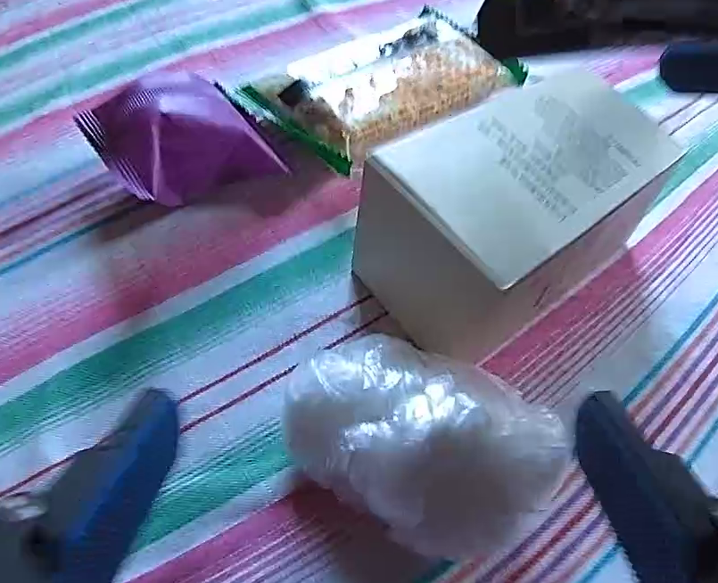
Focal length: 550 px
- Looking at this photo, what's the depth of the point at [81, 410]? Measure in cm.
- 14.1 cm.
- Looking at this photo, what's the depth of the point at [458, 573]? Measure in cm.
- 13.0 cm.
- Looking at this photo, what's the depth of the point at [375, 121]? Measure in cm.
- 18.7 cm.
